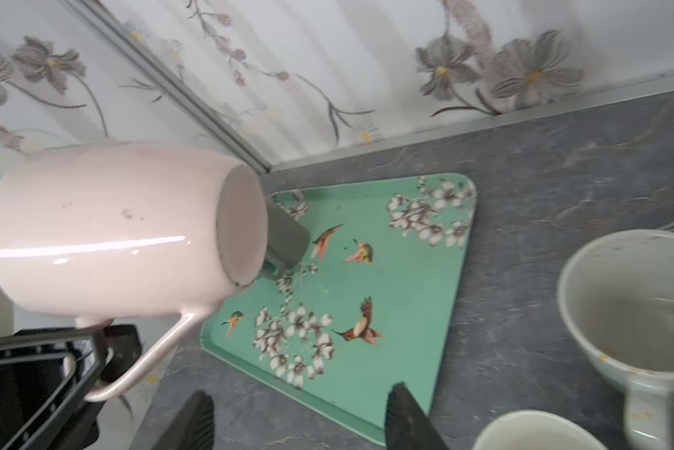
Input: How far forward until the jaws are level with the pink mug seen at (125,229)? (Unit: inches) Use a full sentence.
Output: In the gripper's forward direction, the gap from the tips to the pink mug seen at (125,229) measures 2.4 in.
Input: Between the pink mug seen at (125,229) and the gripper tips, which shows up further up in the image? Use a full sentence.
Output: The pink mug seen at (125,229) is further up in the image.
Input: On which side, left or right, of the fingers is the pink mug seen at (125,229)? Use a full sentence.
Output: With the gripper as reference, the pink mug seen at (125,229) sits to the left.
